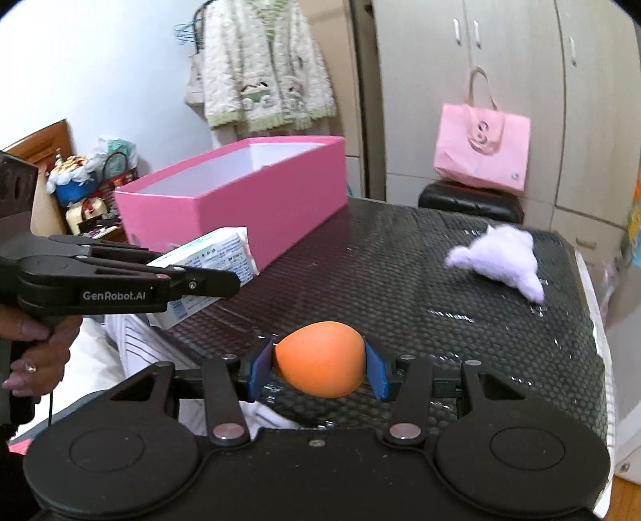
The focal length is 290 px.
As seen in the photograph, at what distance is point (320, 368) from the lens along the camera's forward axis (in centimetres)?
11.9

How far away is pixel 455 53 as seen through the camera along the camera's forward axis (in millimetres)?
724

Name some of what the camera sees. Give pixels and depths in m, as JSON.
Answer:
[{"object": "wardrobe", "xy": [501, 80], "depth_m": 0.689}, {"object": "fleecy cardigan", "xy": [265, 68], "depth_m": 0.901}, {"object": "purple plush", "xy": [501, 257], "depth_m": 0.252}, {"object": "pink tote bag", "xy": [481, 152], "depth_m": 0.779}, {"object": "tissue pack", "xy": [212, 257], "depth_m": 0.187}, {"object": "mat", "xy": [401, 261], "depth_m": 0.325}]

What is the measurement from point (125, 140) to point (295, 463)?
1.60m

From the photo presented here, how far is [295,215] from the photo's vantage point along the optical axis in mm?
360

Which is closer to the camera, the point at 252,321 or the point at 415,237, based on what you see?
the point at 252,321

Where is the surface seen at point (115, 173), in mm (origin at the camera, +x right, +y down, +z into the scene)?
(-917, -481, 1080)

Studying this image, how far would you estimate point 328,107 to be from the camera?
1095mm

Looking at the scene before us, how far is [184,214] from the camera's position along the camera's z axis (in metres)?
0.24

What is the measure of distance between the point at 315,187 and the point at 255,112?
793 millimetres

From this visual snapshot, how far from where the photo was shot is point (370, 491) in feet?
0.13

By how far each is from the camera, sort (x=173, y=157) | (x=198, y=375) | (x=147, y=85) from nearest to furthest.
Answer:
1. (x=198, y=375)
2. (x=147, y=85)
3. (x=173, y=157)

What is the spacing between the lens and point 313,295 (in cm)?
28.7

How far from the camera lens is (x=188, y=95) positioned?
49.59 inches

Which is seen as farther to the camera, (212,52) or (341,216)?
(212,52)

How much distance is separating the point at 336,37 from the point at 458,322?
1328 mm

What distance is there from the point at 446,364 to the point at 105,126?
1.59m

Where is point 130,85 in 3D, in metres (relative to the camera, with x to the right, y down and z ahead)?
(-0.912, -0.951, 1.022)
